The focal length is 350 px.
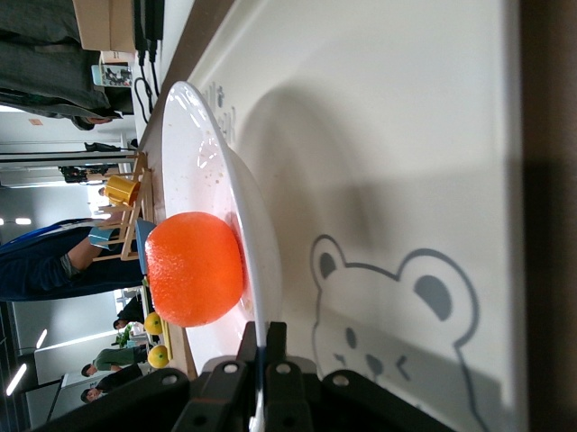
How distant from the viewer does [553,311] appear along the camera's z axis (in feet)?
0.31

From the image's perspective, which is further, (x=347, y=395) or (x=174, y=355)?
(x=174, y=355)

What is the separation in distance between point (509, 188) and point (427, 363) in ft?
0.24

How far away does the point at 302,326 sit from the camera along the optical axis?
22.4 cm

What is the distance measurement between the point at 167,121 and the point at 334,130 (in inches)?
5.54

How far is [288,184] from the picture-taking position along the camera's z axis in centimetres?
21.9

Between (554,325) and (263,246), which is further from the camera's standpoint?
(263,246)

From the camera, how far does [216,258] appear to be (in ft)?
0.66

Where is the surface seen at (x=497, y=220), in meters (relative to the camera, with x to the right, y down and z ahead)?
(0.061, 0.001, 0.102)

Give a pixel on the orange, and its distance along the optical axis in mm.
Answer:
[195, 267], 196 mm

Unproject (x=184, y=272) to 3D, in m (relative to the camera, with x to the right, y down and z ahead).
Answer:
(-0.059, 0.031, 0.194)

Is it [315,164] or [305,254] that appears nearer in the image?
[315,164]

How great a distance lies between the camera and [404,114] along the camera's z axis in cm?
13.1

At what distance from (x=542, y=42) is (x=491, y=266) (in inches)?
2.46

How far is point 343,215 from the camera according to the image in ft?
0.56

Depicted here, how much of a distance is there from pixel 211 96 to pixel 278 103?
155 mm

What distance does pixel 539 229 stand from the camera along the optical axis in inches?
3.73

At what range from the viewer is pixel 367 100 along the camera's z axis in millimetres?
147
